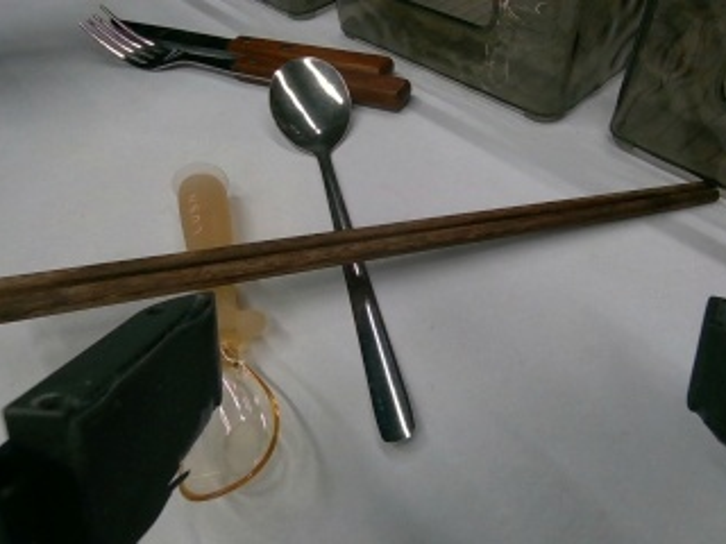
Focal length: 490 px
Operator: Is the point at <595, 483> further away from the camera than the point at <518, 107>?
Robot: no
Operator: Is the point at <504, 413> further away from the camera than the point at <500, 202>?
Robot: no
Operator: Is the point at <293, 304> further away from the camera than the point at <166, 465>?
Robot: yes
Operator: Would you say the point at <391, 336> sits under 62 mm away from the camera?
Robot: no
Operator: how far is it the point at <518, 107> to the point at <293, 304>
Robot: 135 mm
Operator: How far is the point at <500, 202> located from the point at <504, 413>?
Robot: 83 mm
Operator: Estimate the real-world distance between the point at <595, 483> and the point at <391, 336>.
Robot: 69 mm
